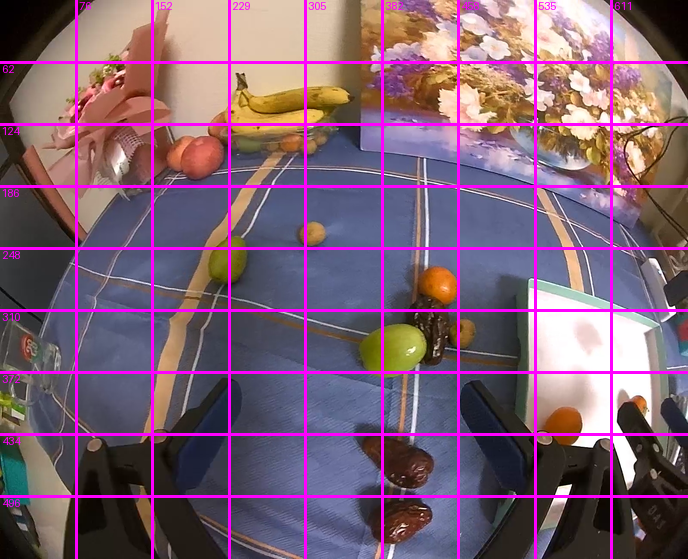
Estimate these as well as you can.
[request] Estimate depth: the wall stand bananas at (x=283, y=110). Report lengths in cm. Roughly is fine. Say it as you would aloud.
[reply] Thirty-three centimetres
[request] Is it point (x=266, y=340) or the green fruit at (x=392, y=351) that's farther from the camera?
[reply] Point (x=266, y=340)
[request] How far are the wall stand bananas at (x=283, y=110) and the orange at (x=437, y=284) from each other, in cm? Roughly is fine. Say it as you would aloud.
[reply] Thirty-six centimetres
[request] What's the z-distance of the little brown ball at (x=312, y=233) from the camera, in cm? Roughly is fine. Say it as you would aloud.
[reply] Twenty-six centimetres
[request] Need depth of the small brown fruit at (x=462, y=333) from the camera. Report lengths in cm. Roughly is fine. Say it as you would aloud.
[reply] Twenty centimetres
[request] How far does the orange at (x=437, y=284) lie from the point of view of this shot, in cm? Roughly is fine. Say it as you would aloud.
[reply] Twenty-two centimetres
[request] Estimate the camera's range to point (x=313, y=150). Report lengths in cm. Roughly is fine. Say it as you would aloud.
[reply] Thirty-five centimetres
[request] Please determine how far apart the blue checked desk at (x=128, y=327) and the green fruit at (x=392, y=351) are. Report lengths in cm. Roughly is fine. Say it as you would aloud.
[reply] Thirty centimetres
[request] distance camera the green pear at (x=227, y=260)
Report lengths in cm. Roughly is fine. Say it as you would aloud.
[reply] Twenty-three centimetres
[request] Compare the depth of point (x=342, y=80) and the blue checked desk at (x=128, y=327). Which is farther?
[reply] Point (x=342, y=80)
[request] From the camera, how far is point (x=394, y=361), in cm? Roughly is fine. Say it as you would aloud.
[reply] Eighteen centimetres
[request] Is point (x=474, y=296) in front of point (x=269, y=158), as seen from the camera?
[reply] Yes
